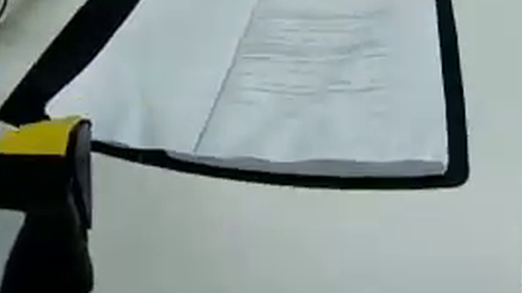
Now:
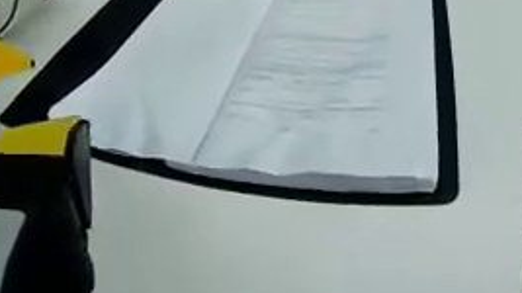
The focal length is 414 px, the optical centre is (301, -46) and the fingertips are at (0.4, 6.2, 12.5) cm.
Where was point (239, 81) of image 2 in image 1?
[238, 64]
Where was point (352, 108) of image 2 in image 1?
[356, 89]
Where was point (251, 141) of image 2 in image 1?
[253, 128]
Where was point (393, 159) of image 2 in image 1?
[401, 141]
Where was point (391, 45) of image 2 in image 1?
[394, 21]
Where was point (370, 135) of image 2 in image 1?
[376, 118]
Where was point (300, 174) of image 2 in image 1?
[306, 161]
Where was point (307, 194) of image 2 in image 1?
[315, 181]
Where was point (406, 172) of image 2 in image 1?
[414, 155]
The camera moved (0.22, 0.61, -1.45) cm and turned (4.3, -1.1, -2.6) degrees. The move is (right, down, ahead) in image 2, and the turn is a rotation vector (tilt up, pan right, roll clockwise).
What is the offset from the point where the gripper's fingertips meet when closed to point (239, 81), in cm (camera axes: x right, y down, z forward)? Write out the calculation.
Same point in image 1: (238, 64)
Lens distortion: too large to triangulate
Estimated depth ≈ 37.0 cm
Right of the camera ≈ -5.8 cm
Down from the camera ≈ 11.8 cm
Offset = (right, down, depth) - fingertips = (-5.8, 11.8, 37.0) - (0.4, 6.2, 12.5) = (-6.2, 5.6, 24.5) cm
Between the fingers? no
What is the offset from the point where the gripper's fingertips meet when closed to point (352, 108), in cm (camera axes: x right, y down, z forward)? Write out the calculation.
Same point in image 1: (356, 89)
Lens distortion: too large to triangulate
Estimated depth ≈ 31.2 cm
Right of the camera ≈ 4.1 cm
Down from the camera ≈ 12.3 cm
Offset = (right, down, depth) - fingertips = (4.1, 12.3, 31.2) - (0.4, 6.2, 12.5) = (3.7, 6.1, 18.7) cm
Between the fingers? no
